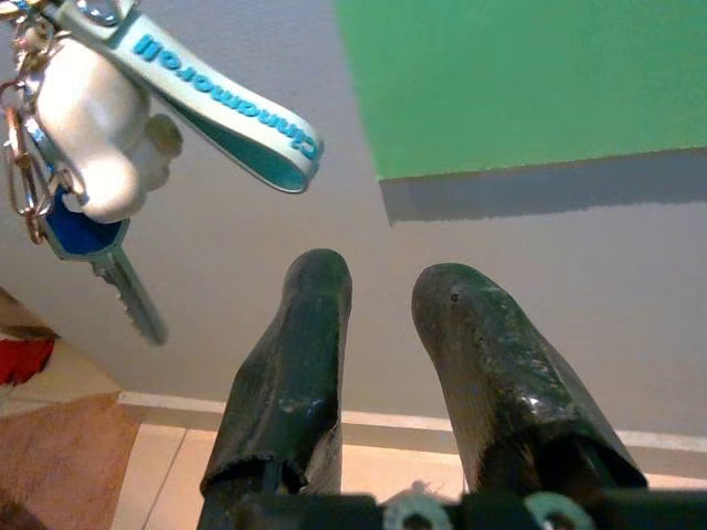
<question>Checking: how far is pixel x=535, y=184 from my camera right now?</question>
<answer>It's 32 centimetres away.</answer>
<question>Find the distance between pixel x=241, y=392 and the camera.</question>
<answer>Around 7 centimetres.</answer>
<question>How far off is pixel x=682, y=146 from whoever took this picture?</question>
<answer>Roughly 27 centimetres.</answer>
<question>Which is the closer of the two, pixel x=449, y=167 or pixel x=538, y=81?</question>
<answer>Looks like pixel x=538, y=81.</answer>
